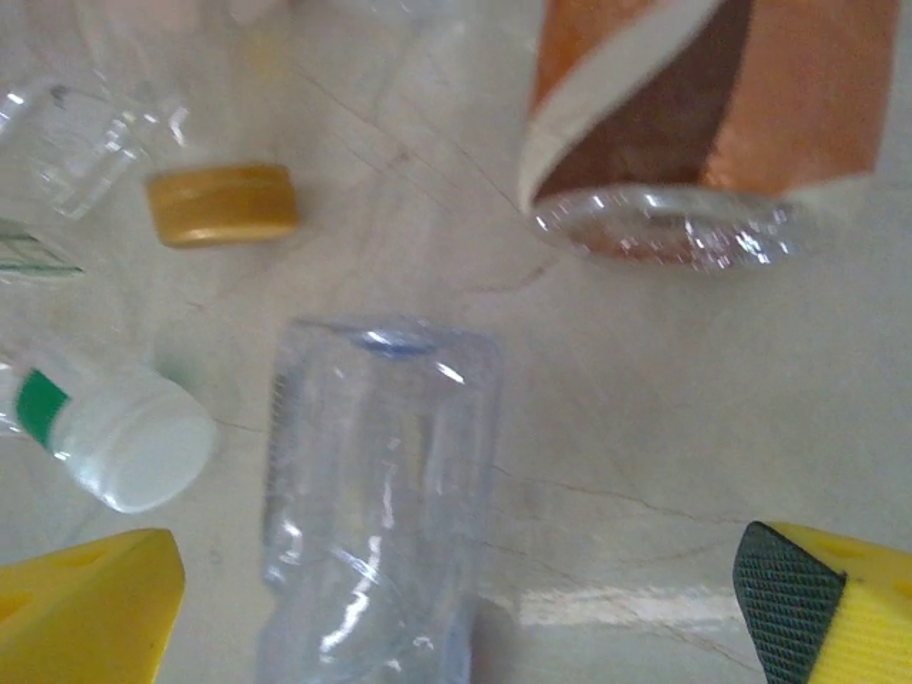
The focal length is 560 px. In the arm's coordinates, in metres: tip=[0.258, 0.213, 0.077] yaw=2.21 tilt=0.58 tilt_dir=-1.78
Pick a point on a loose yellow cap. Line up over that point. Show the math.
Loose yellow cap: pixel (221, 203)
Spot straight below the gripper: (553, 462)
Error right in the image ≈ -0.087 m
Error up in the image ≈ 0.074 m
Image right, in the arm's axes = (cos(yaw), sin(yaw)) = (cos(2.21), sin(2.21)) = (-0.597, 0.803)
Image up, in the arm's axes = (-sin(yaw), cos(yaw)) = (-0.803, -0.597)
Move = error right × image right + error up × image up = -0.087 × (-0.597, 0.803) + 0.074 × (-0.803, -0.597) = (-0.007, -0.114) m
Target = tip + move = (0.258, 0.213) + (-0.007, -0.114) = (0.251, 0.099) m
Length of the move = √((-0.007)² + (-0.114)²) = 0.114 m
Lined up before the move (within 0.02 m)? 0.114 ≥ 0.02, so no
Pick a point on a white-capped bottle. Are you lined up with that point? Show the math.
White-capped bottle: pixel (121, 433)
Spot straight below the gripper: (553, 462)
Error right in the image ≈ -0.122 m
Error up in the image ≈ 0.006 m
Image right, in the arm's axes = (cos(yaw), sin(yaw)) = (cos(2.21), sin(2.21)) = (-0.597, 0.803)
Image up, in the arm's axes = (-sin(yaw), cos(yaw)) = (-0.803, -0.597)
Move = error right × image right + error up × image up = -0.122 × (-0.597, 0.803) + 0.006 × (-0.803, -0.597) = (0.068, -0.102) m
Target = tip + move = (0.258, 0.213) + (0.068, -0.102) = (0.326, 0.111) m
Length of the move = √(0.068² + (-0.102)²) = 0.123 m
Lined up (within 0.02 m)? 0.123 ≥ 0.02, so no
